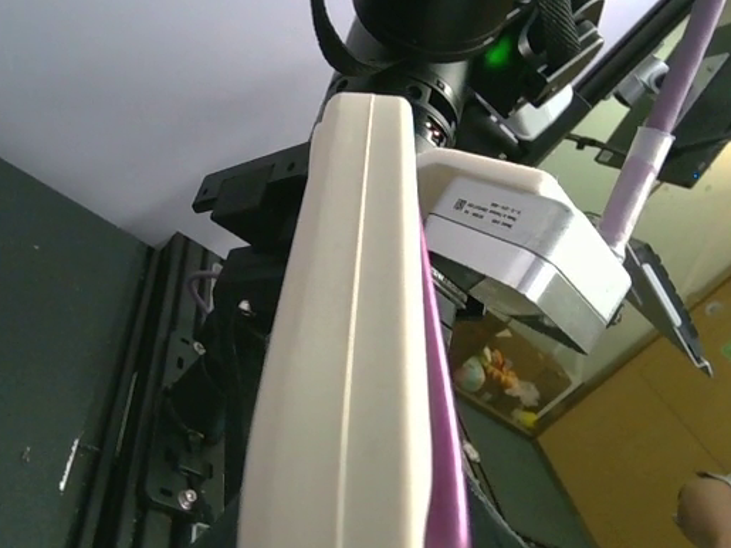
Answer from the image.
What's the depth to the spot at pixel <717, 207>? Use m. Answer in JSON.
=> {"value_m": 3.057}
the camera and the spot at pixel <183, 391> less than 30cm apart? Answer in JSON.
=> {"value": false}
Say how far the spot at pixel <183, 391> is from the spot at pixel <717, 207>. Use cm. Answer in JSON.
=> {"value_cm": 335.2}
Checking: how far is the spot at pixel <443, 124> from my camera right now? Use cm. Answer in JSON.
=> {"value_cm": 21.6}
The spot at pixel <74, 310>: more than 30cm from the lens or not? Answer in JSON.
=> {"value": true}
